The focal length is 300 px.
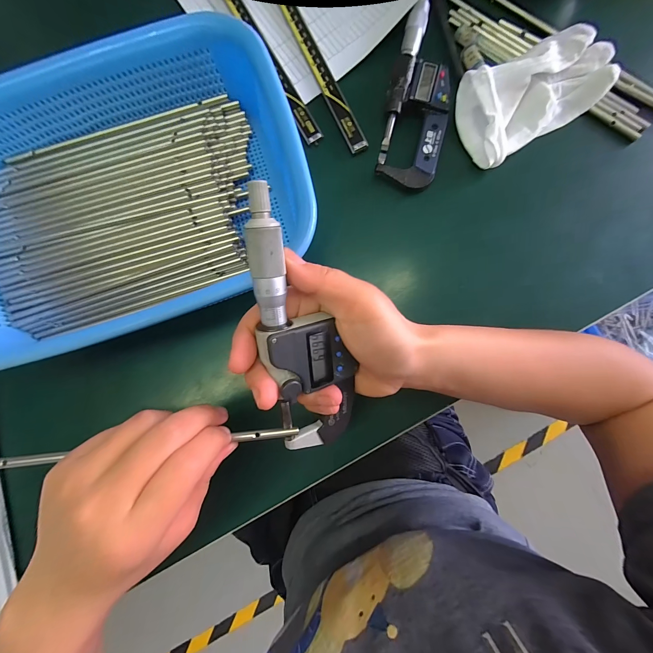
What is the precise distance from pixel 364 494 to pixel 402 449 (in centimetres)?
6.4

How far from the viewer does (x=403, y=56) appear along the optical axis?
268 mm

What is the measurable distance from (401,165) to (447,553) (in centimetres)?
30.4

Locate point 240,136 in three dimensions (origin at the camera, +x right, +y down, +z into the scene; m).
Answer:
(-0.079, -0.174, 0.276)

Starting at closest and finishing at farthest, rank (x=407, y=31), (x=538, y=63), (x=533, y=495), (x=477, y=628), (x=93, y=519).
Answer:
(x=93, y=519), (x=477, y=628), (x=538, y=63), (x=407, y=31), (x=533, y=495)

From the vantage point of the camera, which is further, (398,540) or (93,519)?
(398,540)

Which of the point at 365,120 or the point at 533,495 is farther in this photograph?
the point at 533,495

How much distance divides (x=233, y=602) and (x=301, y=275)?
1.179 m

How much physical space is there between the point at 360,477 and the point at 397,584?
15.5 cm

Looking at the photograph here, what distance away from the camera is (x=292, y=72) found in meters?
0.286

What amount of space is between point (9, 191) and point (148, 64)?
161mm

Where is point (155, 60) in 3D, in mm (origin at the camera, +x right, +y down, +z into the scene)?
(-133, -207, 235)

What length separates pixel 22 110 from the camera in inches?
9.34

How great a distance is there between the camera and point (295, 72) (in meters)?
0.286

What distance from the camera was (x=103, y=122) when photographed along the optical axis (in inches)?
10.60

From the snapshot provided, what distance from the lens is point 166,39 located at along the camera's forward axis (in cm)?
22.5

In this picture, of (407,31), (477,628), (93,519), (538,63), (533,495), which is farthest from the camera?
(533,495)

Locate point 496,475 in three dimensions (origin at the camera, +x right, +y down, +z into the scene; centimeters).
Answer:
(52.9, 46.4, 93.8)

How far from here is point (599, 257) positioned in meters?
0.259

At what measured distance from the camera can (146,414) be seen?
0.541 feet

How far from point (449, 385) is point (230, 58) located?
300mm

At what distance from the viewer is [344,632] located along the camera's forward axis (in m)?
0.185

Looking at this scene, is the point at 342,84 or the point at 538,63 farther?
the point at 342,84
